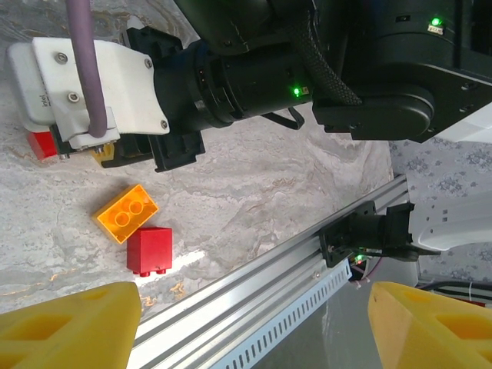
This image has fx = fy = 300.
Q1. If the yellow-orange lego @ [132, 207] gets towed away from the middle of the image, which side goes last, right or left?
A1. right

Q2. Pushing the red lego @ [149, 246] from its left side in the image, would it travel toward the edge or the middle of the photo?
A2. the middle

